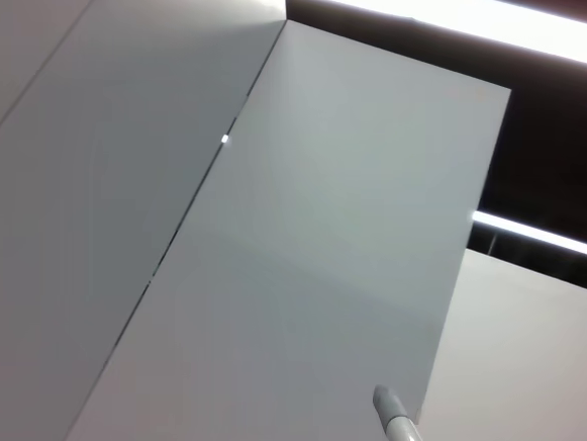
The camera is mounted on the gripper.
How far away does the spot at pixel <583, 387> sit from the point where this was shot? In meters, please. Around 3.009 m.
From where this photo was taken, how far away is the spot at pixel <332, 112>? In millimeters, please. 996 mm from the camera.
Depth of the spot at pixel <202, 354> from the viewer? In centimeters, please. Roughly 81.5 cm from the viewpoint.
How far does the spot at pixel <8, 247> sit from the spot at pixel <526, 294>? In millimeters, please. Close to 3063 mm.
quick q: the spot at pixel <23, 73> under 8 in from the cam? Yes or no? No.
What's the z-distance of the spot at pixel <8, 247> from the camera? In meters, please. Its depth is about 0.542 m.
